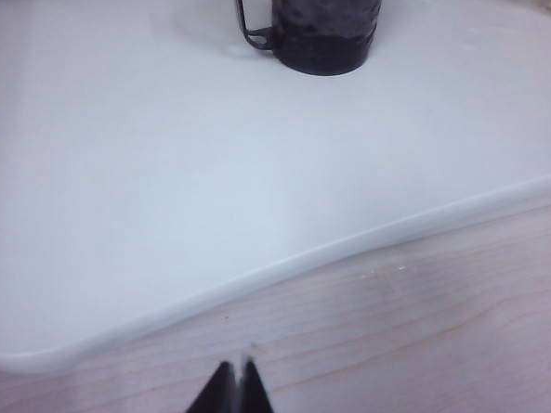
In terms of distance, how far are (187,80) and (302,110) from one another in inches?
3.19

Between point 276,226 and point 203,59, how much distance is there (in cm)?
15.3

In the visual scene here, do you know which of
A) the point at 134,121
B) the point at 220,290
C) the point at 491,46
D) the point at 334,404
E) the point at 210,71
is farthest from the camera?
the point at 491,46

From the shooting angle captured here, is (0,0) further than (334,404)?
Yes

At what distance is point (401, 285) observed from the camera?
19.3 centimetres

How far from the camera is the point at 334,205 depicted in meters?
0.219

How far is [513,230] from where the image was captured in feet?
0.699

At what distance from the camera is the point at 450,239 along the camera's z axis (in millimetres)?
209

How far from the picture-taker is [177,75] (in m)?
0.286

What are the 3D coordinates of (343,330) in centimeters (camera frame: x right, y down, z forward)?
(2.9, 5.3, 17.9)

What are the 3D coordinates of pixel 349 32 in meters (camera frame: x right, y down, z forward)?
(0.047, -0.110, 0.268)

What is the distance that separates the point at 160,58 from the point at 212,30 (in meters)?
0.051

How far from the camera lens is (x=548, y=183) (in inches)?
9.19

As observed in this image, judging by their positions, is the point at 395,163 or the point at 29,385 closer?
the point at 29,385

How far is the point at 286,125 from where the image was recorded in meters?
0.257

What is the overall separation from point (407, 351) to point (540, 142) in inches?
6.48

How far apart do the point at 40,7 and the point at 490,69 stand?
13.64 inches

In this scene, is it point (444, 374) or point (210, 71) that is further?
point (210, 71)

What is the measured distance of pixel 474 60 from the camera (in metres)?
0.307

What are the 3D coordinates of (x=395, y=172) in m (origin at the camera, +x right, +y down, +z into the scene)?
(0.067, -0.019, 0.235)

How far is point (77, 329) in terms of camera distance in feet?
0.568

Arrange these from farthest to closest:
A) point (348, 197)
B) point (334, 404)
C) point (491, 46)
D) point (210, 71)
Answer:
point (491, 46) > point (210, 71) > point (348, 197) > point (334, 404)

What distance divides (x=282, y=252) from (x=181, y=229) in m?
0.051
